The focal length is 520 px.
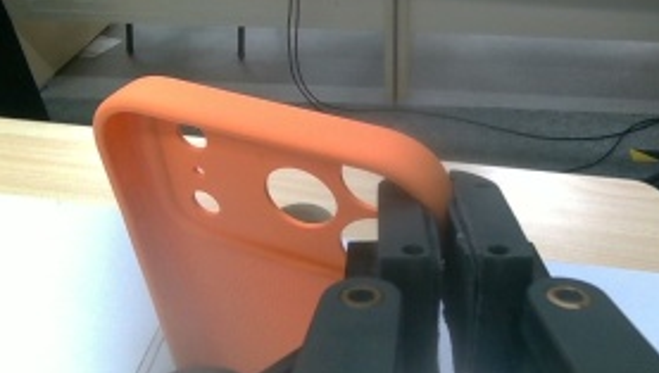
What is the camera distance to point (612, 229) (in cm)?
32.1

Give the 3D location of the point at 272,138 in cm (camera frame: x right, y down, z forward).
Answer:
(-0.9, -0.8, 8.6)

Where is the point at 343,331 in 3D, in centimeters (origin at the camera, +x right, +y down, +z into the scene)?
(0.2, 1.7, 6.2)

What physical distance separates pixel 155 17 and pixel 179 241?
150.6 cm

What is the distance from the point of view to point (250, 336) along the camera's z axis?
0.501ft

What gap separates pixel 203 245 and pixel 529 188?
0.287 meters

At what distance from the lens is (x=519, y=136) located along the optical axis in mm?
1443

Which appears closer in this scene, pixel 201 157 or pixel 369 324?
pixel 369 324

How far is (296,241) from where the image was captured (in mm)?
111

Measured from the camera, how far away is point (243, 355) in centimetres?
16.5

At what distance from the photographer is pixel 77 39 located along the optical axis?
77.22 inches

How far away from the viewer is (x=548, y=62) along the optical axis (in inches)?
64.52

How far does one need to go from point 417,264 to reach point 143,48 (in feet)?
6.888

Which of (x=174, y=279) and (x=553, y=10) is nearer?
(x=174, y=279)

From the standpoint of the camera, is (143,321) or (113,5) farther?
(113,5)

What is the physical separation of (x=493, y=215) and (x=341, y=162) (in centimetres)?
2.7

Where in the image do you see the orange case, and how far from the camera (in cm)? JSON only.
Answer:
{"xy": [243, 255], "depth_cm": 12.2}

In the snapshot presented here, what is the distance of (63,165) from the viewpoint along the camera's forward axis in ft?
1.354
